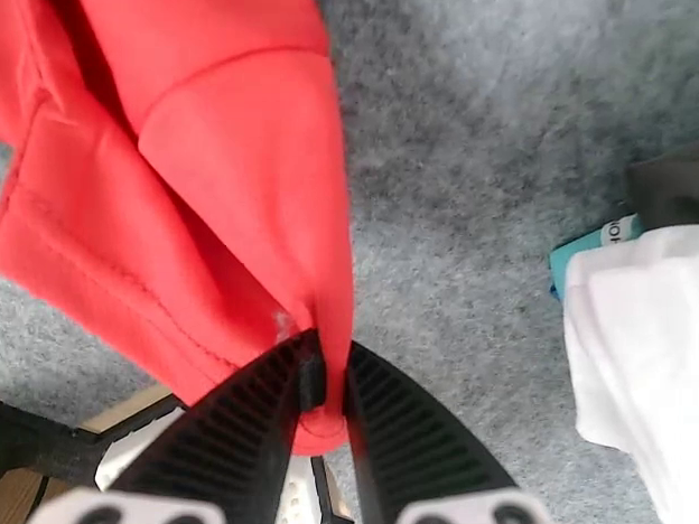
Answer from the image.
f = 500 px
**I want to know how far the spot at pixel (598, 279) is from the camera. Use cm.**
11.2 cm

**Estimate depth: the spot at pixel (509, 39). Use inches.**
5.7 in

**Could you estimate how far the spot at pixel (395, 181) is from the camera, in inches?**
6.6 in

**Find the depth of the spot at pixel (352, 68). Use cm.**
15.2 cm

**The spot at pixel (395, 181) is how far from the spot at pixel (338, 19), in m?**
0.052 m

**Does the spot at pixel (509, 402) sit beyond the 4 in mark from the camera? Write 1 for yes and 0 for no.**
1

